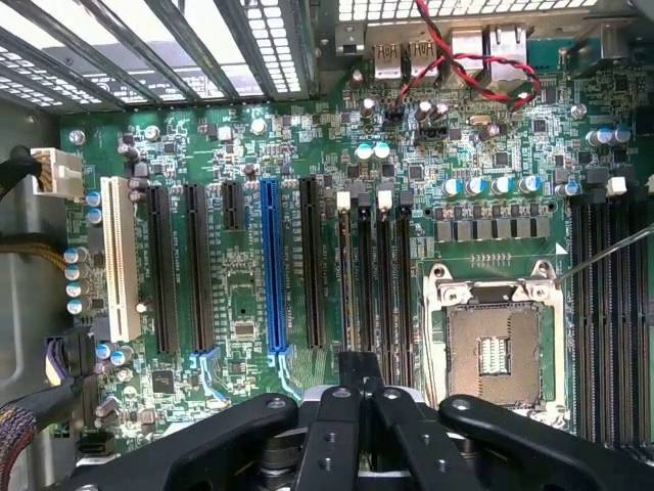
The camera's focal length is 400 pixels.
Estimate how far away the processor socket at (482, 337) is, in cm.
21.5
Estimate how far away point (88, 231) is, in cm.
21.7
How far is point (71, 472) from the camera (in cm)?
22.1
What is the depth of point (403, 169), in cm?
21.6
